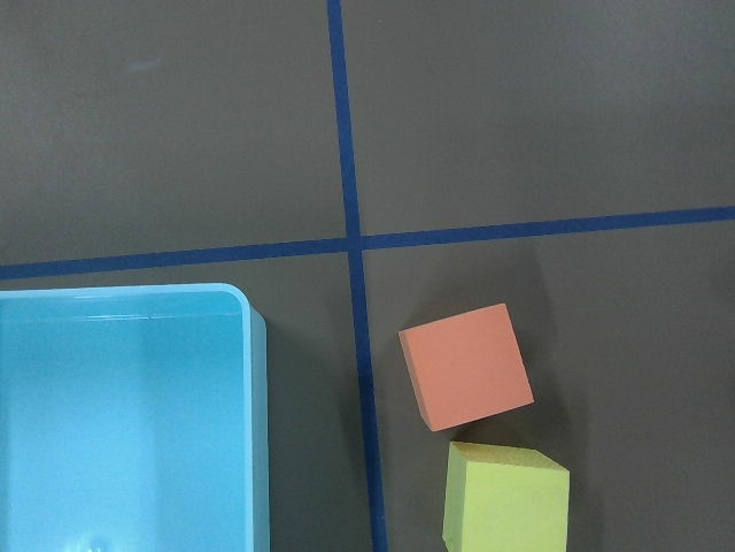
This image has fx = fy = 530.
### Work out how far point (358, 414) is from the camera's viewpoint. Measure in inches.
The camera is 14.4 inches from point (358, 414).

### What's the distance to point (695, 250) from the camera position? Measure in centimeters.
About 38.1 centimeters from the camera.

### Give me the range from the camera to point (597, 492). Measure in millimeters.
About 362 millimeters from the camera.

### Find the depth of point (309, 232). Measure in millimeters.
I'd say 378 millimeters.

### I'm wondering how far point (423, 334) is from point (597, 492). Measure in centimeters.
Looks like 17.4 centimeters.

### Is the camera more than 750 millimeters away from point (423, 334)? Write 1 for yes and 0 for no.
0

